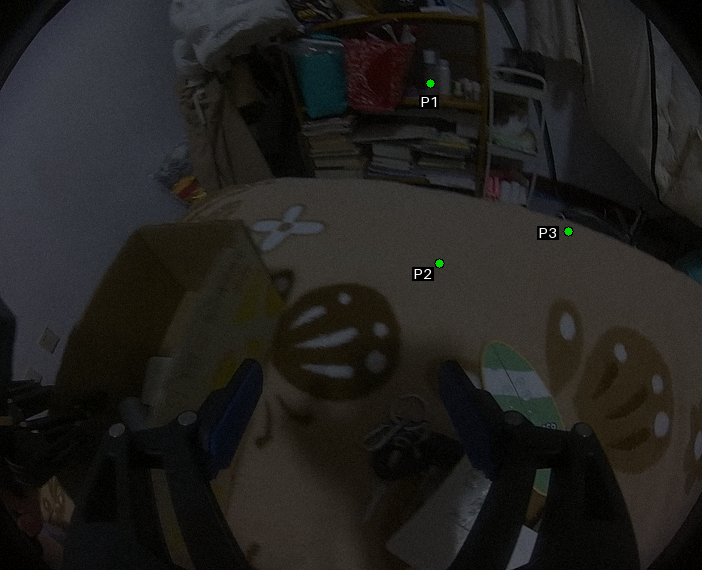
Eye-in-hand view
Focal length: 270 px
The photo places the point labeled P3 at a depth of 10.7in.
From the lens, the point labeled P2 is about 10.5in away.
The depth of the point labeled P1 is 27.7in.
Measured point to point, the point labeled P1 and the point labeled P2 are 33.2in apart.
